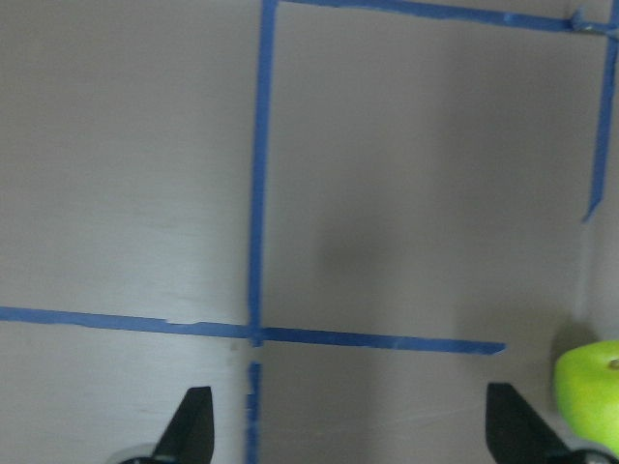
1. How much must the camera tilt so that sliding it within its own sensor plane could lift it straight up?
86 degrees
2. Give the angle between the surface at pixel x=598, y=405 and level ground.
56 degrees
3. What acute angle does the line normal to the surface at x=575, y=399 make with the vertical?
77 degrees
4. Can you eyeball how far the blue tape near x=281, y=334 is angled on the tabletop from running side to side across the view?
4 degrees
